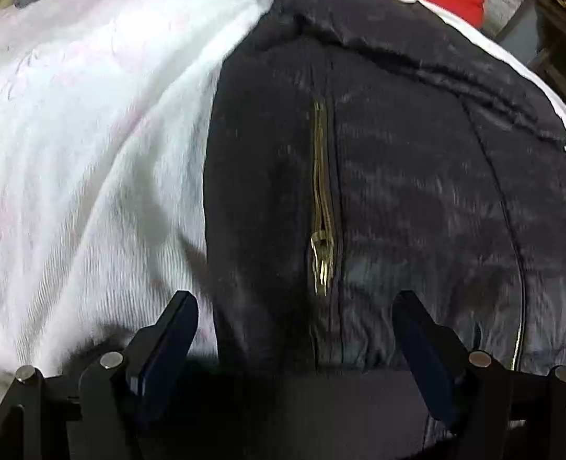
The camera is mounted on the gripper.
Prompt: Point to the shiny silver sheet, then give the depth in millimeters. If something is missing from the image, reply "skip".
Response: skip

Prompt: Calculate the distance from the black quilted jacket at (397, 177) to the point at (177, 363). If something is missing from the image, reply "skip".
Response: 178 millimeters

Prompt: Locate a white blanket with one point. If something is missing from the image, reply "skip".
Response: (58, 125)

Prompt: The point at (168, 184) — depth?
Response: 178 millimeters

